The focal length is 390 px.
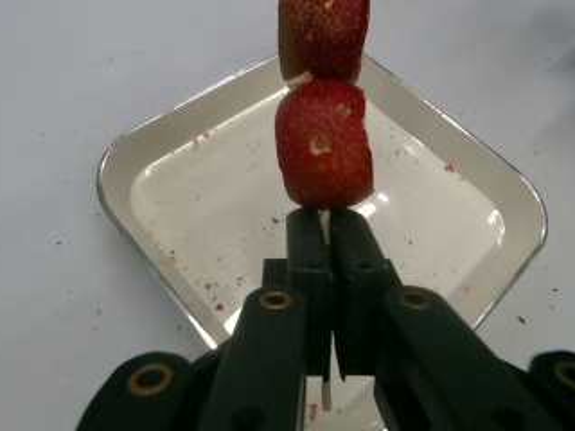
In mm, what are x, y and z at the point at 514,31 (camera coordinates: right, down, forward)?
(156, -126, 267)

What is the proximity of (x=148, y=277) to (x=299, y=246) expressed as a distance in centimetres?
9.3

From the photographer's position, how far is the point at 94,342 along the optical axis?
140 millimetres

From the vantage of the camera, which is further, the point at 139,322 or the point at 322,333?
the point at 139,322

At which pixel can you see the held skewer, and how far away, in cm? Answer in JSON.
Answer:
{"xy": [324, 135], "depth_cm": 8.0}

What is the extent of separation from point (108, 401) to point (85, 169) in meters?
0.146

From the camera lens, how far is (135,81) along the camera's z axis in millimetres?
204

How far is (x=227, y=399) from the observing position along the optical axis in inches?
1.92

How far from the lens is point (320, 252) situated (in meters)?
0.082

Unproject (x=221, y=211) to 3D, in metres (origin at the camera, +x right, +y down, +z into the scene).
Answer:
(-0.028, -0.002, 0.169)

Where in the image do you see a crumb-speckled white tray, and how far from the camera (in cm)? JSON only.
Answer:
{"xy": [171, 126], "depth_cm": 17.5}

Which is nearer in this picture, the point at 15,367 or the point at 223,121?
the point at 15,367

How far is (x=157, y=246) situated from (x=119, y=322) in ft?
0.104

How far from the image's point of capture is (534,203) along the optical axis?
172 mm

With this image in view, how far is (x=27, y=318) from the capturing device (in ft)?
0.462

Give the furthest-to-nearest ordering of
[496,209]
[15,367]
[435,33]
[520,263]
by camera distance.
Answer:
[435,33] > [496,209] > [520,263] > [15,367]

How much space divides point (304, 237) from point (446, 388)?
1.67 inches

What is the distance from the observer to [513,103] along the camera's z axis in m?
0.230

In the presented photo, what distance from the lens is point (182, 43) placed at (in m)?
0.222
